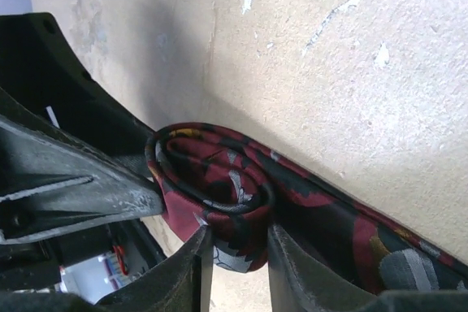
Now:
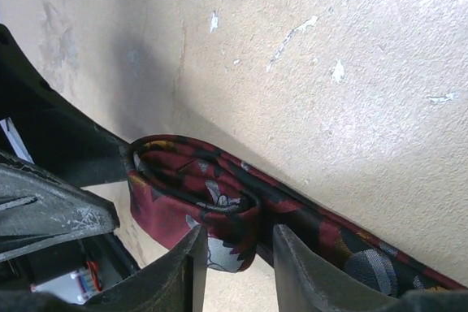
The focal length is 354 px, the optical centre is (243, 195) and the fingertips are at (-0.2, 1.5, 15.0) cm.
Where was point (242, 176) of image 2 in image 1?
[270, 167]
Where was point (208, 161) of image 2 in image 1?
[235, 150]
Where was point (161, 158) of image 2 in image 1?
[189, 147]
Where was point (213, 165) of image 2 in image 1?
[240, 154]
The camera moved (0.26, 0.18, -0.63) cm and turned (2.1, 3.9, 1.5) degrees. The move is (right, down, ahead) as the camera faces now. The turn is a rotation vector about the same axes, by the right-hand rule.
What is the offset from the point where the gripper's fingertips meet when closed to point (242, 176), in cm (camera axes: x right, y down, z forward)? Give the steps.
Same point in image 1: (270, 167)
Lens distortion: small
With the camera's turn undone = (270, 167) rotated by (-2.1, -3.9, -1.5) degrees = (245, 180)
Disparity in y = 180 - 176 = 4 px, too small to triangulate
Depth by eye ≈ 16.5 cm
Right of the camera = (x - centre x) × depth / focal length = (242 - 243) × 16.5 / 354 = 0.0 cm
Down from the camera = (y - centre y) × depth / focal length = (176 - 195) × 16.5 / 354 = -0.9 cm
From the fingertips = (right, down, depth) - fingertips = (0.0, -0.9, 16.5) - (-0.2, 1.5, 15.0) = (0.2, -2.4, 1.5) cm
Is that point where the fingertips would close? no
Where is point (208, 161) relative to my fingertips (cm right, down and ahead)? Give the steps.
Same point in image 1: (235, 150)
Lens distortion: small
With the camera's turn undone = (235, 150) rotated by (-2.1, -3.9, -1.5) degrees = (210, 164)
Disparity in y = 164 - 161 = 3 px, too small to triangulate
Depth by eye ≈ 17.6 cm
Right of the camera = (x - centre x) × depth / focal length = (208 - 243) × 17.6 / 354 = -1.7 cm
Down from the camera = (y - centre y) × depth / focal length = (161 - 195) × 17.6 / 354 = -1.7 cm
From the fingertips = (right, down, depth) - fingertips = (-1.7, -1.7, 17.6) - (-0.2, 1.5, 15.0) = (-1.5, -3.2, 2.6) cm
Is that point where the fingertips would close? no
